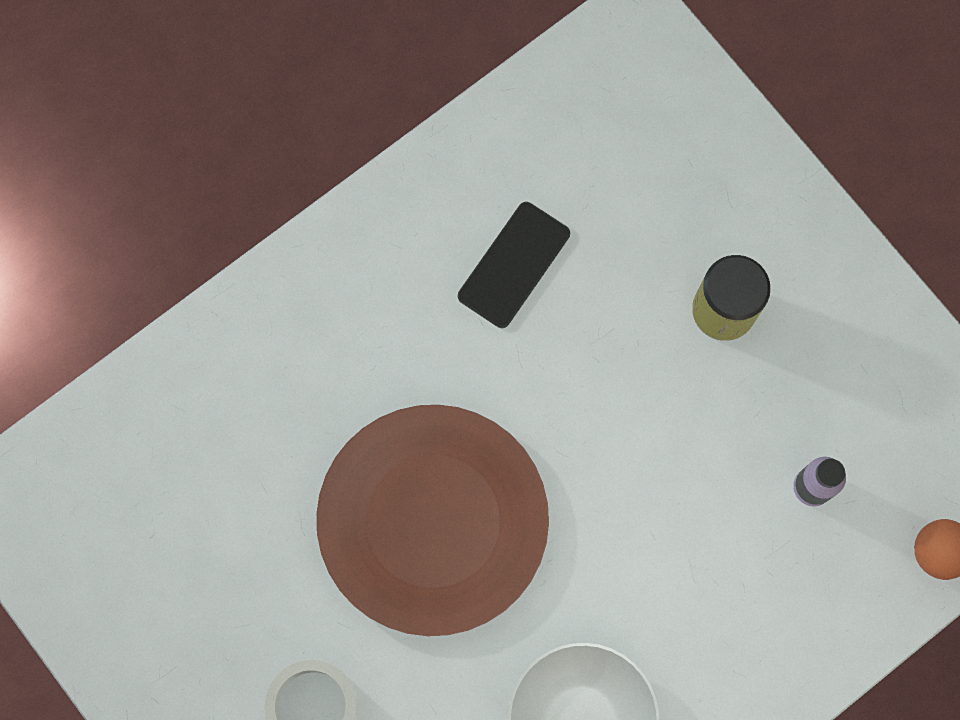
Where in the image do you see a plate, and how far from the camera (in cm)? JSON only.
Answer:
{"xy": [432, 520], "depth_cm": 207.8}

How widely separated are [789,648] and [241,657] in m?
0.606

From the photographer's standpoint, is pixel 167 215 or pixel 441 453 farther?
pixel 167 215

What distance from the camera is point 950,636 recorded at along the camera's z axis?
2.911 m

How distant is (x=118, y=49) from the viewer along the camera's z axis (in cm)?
310.7

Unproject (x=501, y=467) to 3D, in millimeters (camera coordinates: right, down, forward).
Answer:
(24, 121, 2084)

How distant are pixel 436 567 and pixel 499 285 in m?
0.331

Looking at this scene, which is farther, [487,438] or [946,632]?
[946,632]

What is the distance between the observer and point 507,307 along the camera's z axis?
2.126 meters

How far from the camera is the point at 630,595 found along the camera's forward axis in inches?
81.33

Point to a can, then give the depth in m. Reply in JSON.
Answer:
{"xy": [731, 297], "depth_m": 2.025}

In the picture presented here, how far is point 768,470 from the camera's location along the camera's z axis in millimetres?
2096

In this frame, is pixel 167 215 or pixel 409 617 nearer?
pixel 409 617

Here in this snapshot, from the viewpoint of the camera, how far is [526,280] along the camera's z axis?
213.2 cm

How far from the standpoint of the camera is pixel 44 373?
9.810ft

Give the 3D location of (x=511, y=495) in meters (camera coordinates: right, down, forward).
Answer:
(0.035, 0.152, 2.079)

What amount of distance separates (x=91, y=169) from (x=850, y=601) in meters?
1.563

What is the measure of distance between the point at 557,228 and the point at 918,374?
1.462ft

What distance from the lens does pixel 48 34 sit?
3.112m
